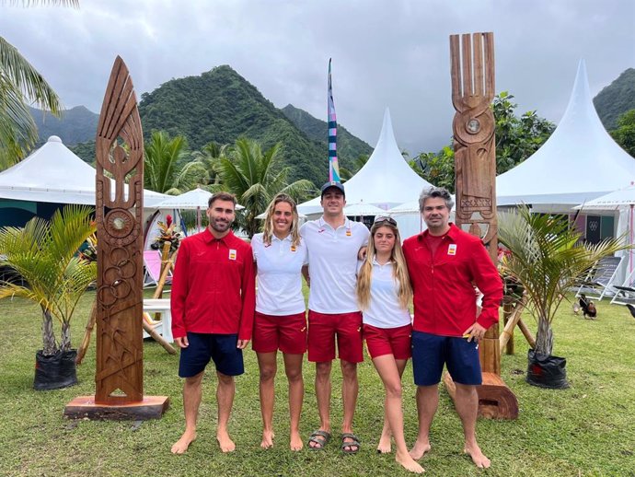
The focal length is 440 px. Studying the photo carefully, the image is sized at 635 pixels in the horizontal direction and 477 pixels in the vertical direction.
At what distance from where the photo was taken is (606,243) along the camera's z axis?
410 cm

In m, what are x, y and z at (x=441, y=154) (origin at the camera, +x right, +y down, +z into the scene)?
(6.66, -4.53, 23.83)

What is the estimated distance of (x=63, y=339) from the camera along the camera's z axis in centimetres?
420

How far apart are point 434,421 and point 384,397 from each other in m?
0.59

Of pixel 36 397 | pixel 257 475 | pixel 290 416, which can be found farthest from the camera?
pixel 36 397

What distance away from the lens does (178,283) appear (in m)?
2.88

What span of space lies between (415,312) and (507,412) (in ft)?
4.54

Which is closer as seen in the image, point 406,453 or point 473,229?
point 406,453

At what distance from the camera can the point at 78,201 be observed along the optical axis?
1004 cm

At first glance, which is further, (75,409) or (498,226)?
(498,226)

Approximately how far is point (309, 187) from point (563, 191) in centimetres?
1149

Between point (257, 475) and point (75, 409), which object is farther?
point (75, 409)

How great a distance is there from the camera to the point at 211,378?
443cm

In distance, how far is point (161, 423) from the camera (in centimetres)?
334

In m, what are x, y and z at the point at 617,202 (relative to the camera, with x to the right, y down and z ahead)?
(5.64, -0.68, 8.32)

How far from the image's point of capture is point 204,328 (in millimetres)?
2842

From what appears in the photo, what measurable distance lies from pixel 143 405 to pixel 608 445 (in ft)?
11.0

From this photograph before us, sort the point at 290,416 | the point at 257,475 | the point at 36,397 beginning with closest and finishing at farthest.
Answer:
the point at 257,475 < the point at 290,416 < the point at 36,397

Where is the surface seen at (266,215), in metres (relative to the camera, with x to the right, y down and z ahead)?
(-0.35, -0.15, 3.02)

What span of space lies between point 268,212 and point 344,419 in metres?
1.50

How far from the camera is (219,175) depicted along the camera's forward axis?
19984mm

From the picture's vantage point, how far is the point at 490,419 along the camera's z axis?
342 cm

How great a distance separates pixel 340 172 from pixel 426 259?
2426 cm
